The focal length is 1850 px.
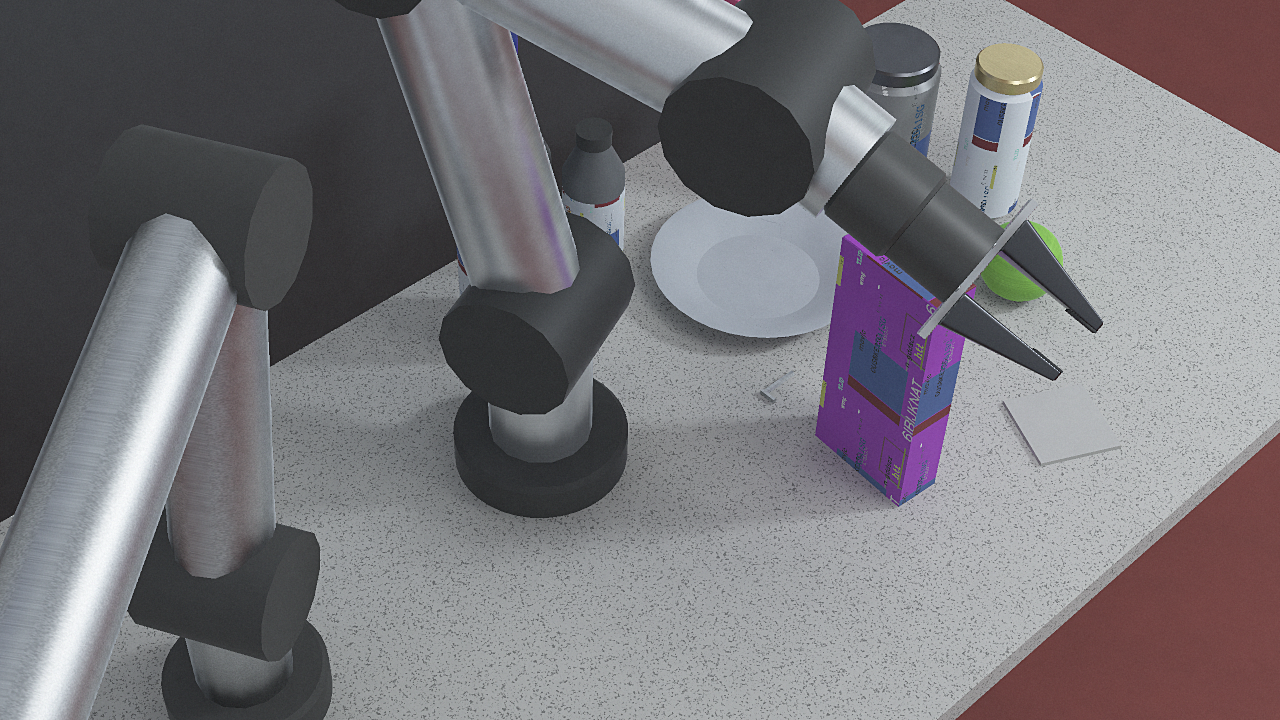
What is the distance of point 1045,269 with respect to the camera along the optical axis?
3.693ft

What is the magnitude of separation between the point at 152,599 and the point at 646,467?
0.425 meters

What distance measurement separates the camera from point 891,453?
138.8 cm

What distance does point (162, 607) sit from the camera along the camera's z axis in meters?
1.154

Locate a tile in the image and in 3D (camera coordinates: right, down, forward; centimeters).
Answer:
(1061, 425), at (33.6, 5.2, 147.3)

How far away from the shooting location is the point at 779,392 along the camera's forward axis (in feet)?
4.910

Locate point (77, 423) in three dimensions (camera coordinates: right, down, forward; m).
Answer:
(-0.278, 0.031, 0.914)

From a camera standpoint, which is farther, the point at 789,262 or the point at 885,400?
the point at 789,262

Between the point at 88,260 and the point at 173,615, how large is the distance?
0.677 meters

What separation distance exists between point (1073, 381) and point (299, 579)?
673mm

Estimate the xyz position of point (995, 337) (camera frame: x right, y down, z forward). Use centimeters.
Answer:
(21.7, -1.4, 113.1)

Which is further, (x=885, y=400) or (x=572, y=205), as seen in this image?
(x=572, y=205)

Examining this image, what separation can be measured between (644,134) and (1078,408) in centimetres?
90.7

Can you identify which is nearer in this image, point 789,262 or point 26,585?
point 26,585

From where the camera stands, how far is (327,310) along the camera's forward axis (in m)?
2.024

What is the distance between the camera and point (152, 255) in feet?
3.198

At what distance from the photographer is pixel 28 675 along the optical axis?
83.5 centimetres

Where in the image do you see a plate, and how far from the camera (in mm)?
(749,269), 1592 mm

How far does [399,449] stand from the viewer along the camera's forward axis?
4.736ft
